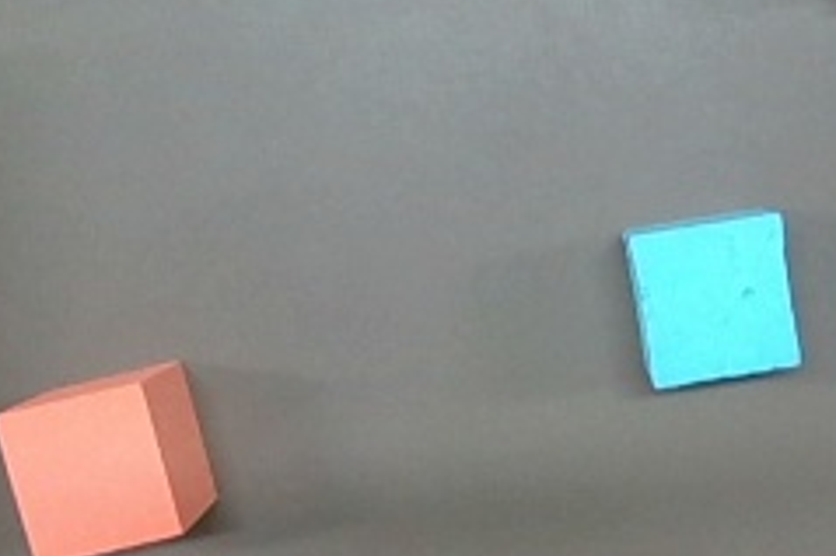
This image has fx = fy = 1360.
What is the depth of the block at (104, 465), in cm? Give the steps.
True size ≈ 7.3 cm
Opposite edges: (16, 488), (200, 442)
Apparent size = sqrt((200 - 16)^2 + (488 - 442)^2) = 190 px
Distance from the camera = focal length * true size / apparent size = 1360 * 7.3 / 190 = 52.3 cm
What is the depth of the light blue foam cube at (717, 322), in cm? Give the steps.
True size ≈ 6.0 cm
Opposite edges: (703, 222), (725, 378)
Apparent size = sqrt((725 - 703)^2 + (378 - 222)^2) = 158 px
Distance from the camera = focal length * true size / apparent size = 1360 * 6.0 / 158 = 51.6 cm
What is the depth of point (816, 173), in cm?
56.9
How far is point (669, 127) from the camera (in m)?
0.564
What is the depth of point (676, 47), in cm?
55.9
